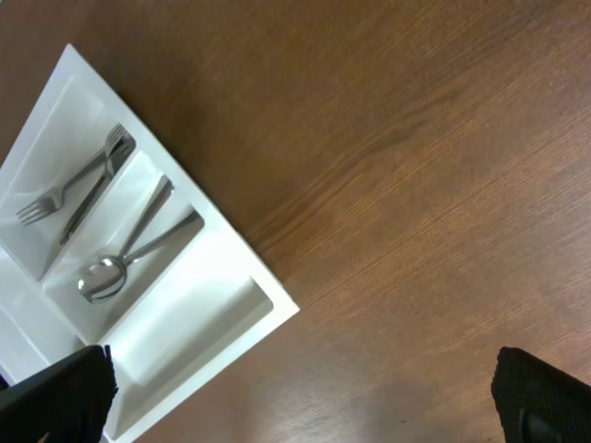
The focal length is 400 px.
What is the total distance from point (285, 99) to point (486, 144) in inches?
7.17

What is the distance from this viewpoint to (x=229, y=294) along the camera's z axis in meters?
0.442

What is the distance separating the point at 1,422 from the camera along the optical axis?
62 millimetres

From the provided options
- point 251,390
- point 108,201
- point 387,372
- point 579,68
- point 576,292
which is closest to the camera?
point 579,68

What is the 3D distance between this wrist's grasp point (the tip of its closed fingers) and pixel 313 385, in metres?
0.376

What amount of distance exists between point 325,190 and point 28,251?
38.1 cm

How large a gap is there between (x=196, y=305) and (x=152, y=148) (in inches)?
7.38

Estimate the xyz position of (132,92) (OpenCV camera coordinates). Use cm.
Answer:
(-17.5, -13.8, 42.9)

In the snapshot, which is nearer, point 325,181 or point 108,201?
point 325,181

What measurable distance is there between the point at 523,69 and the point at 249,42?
0.775 ft

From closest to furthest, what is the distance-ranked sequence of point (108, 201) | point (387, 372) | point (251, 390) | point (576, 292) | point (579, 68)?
point (579, 68), point (576, 292), point (387, 372), point (108, 201), point (251, 390)

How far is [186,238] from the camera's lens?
439 millimetres

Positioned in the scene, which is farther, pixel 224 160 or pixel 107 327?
pixel 107 327

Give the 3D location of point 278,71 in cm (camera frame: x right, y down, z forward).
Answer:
(-1.5, -13.9, 37.1)

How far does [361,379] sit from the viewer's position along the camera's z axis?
419 mm

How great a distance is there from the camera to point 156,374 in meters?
0.505

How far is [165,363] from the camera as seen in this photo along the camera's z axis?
495mm

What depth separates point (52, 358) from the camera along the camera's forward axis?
1.683 ft

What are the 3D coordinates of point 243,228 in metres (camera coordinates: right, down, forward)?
(-0.055, 0.007, 0.423)

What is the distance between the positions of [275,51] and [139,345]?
387 mm

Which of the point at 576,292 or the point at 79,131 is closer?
the point at 576,292

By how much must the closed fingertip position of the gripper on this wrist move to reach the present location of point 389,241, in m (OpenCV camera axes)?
(0.088, -0.016, 0.279)

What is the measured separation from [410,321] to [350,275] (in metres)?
0.073

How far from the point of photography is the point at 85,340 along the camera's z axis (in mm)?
477

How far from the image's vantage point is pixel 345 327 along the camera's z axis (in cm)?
41.0

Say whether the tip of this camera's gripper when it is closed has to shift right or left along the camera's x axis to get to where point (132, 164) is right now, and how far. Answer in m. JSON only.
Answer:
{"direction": "left", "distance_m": 0.163}

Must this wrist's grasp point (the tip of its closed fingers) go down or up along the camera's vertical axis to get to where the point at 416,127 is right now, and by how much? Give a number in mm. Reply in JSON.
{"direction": "up", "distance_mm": 116}
